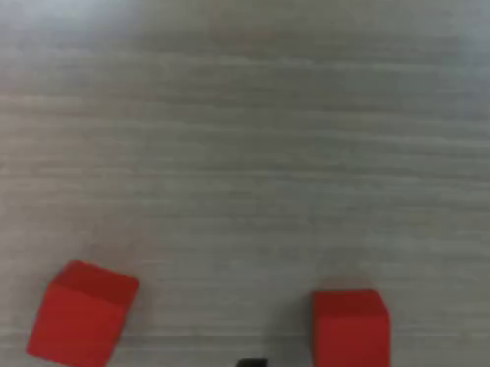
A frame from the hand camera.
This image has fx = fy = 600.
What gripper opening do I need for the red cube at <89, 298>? I'd estimate 2.6 centimetres.
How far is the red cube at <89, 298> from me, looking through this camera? Its depth is about 19.6 centimetres.
